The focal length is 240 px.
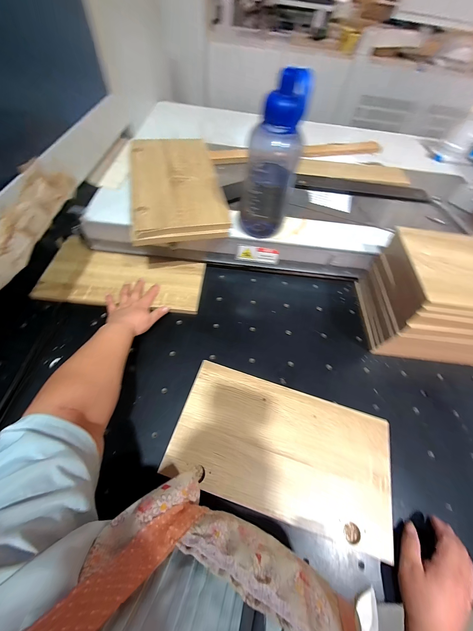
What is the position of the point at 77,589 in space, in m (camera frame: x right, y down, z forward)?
(-0.106, 0.183, 0.158)

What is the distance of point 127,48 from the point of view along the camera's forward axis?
2.220ft

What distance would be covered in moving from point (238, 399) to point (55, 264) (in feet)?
1.818

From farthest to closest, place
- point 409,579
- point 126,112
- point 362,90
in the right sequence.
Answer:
point 362,90 → point 126,112 → point 409,579

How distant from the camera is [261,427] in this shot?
0.417m

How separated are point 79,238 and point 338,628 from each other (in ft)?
2.583

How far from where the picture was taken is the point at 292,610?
190 mm

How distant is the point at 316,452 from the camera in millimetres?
408

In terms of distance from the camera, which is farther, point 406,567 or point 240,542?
point 406,567

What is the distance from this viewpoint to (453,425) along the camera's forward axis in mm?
461

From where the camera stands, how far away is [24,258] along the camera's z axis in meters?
0.407

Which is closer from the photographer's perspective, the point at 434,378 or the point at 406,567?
the point at 406,567

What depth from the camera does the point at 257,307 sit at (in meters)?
0.574

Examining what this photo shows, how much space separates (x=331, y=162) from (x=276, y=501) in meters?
0.895

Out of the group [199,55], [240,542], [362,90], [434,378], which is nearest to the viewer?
[240,542]

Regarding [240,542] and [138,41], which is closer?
[240,542]

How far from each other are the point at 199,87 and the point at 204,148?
1.393m

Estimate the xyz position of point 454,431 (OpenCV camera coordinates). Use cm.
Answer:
(41.9, 22.2, 45.6)

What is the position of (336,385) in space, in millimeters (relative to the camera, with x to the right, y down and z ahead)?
(209, 145, 494)

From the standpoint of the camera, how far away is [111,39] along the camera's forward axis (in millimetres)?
597

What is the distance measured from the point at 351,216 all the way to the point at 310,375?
43.7cm

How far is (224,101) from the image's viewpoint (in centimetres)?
172.5

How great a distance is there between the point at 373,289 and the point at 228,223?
1.185 feet
